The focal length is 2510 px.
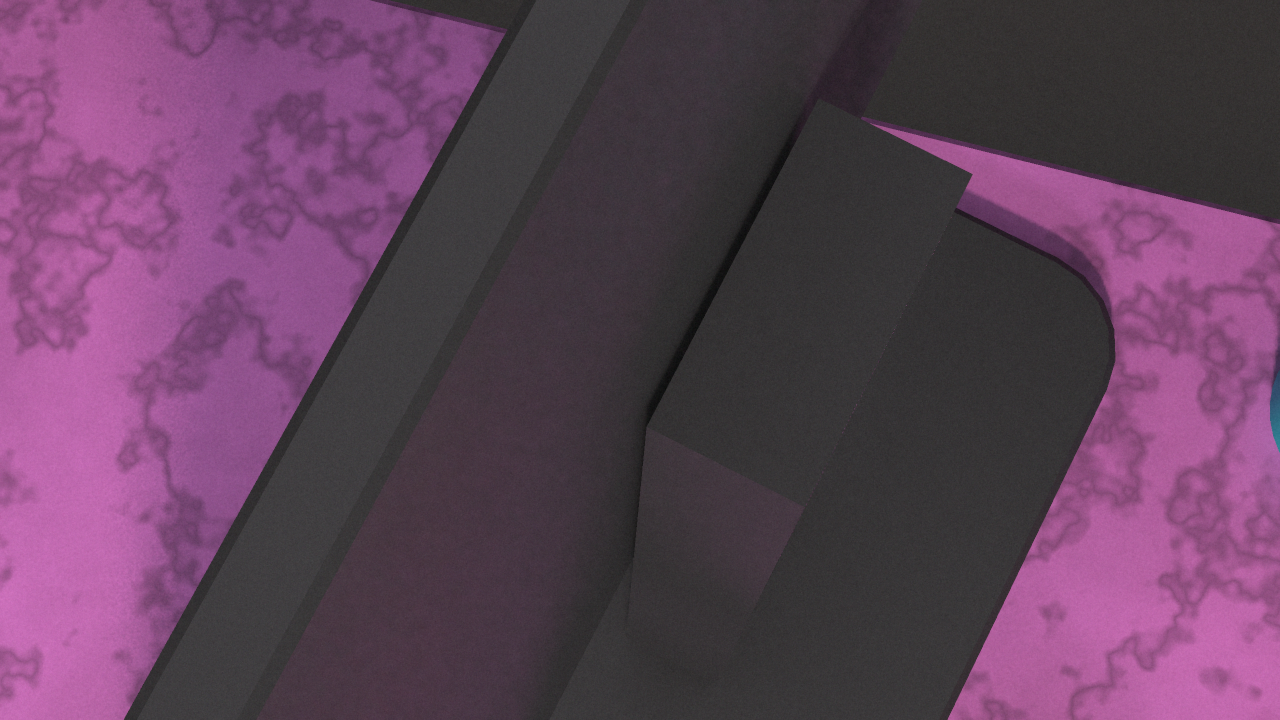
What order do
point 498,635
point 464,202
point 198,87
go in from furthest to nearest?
point 198,87, point 498,635, point 464,202

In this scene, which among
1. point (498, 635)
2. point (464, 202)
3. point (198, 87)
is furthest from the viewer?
point (198, 87)

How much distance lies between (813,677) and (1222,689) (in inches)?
4.09

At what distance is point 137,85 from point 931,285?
0.700 feet

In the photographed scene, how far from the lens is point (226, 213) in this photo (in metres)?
0.65

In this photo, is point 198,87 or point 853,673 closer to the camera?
point 853,673

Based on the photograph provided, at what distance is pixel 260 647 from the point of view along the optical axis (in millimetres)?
171

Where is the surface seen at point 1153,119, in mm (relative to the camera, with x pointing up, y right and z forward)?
(105, 224, 1095)

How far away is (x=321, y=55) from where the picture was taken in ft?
2.17

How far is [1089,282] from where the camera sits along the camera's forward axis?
2.135 ft

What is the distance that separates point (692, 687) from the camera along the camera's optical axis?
61.6 cm

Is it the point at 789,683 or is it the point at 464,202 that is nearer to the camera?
the point at 464,202

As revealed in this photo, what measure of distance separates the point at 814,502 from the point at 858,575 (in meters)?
0.02

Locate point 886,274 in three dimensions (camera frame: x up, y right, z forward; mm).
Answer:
(12, 35, 361)

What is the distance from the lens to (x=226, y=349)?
643 mm

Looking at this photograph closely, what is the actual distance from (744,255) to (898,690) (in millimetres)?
278

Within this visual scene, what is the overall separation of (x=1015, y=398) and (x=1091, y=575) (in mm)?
49

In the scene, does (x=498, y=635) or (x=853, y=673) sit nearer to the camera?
(x=498, y=635)

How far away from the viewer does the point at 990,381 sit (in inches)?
24.98

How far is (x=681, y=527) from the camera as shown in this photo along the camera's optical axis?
0.42 m

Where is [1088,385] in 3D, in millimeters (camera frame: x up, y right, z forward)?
(-6, 113, 635)

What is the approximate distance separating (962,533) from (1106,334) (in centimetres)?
6.4

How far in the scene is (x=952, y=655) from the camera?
2.031ft
